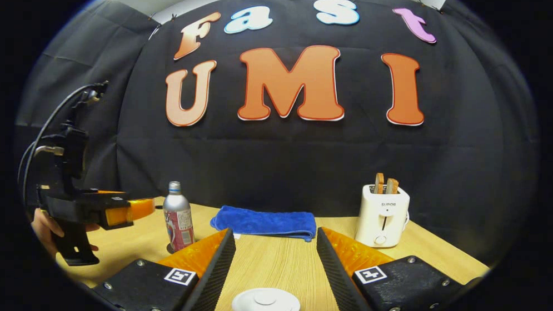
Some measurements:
In terms of distance to the camera, between the spot at (294, 253) and the spot at (272, 217) the larger belongs to the spot at (272, 217).
In the depth comparison of the spot at (225, 199) and the spot at (297, 232), the closer one is the spot at (297, 232).
The real-world distance between the spot at (272, 217) and the spot at (239, 264) is approximately 25 cm.
The z-distance from the camera to the spot at (239, 264) is 32 cm.
In camera coordinates, the spot at (266, 111) has a depth of 58 cm.
Measured from the camera, the spot at (234, 25) is 58 cm away.
